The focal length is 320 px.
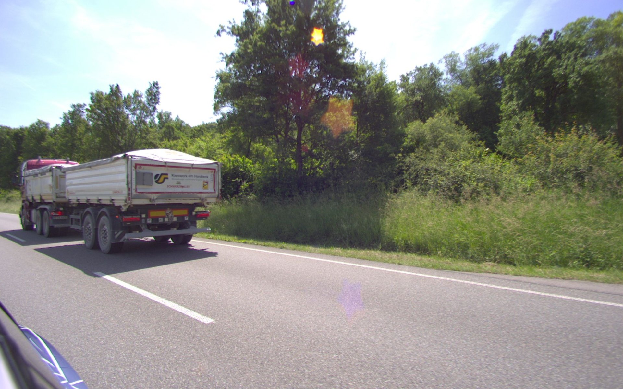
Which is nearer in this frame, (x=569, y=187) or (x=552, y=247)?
(x=552, y=247)

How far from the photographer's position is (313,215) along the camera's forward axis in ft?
44.3

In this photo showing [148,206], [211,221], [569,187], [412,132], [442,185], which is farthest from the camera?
[412,132]

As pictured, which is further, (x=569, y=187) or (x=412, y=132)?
(x=412, y=132)

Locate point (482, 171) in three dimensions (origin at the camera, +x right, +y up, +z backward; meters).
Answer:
(6.45, 0.77, -11.86)

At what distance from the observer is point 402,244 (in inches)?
411

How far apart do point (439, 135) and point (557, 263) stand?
8.87 meters

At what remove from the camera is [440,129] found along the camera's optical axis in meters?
15.3

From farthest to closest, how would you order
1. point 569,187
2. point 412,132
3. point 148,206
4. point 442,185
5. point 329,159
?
point 329,159
point 412,132
point 442,185
point 569,187
point 148,206

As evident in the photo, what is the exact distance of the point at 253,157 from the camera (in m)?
8.31

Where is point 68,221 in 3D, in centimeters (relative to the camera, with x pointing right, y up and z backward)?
(-840, -98, -1145)

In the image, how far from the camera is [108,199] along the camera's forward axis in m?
8.34

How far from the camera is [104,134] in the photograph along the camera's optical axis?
4987 centimetres

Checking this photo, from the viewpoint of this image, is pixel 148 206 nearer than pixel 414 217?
Yes

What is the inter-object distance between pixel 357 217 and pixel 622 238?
710 centimetres

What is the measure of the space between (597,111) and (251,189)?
30.2 m

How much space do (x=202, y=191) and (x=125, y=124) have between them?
5190cm

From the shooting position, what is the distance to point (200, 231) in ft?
27.7

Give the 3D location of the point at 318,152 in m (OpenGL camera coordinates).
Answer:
(0.71, 2.40, -19.70)

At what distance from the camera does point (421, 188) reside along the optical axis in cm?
1349

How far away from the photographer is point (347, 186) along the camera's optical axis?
1639cm

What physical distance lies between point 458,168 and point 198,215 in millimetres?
9490

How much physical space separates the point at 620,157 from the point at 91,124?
200 ft
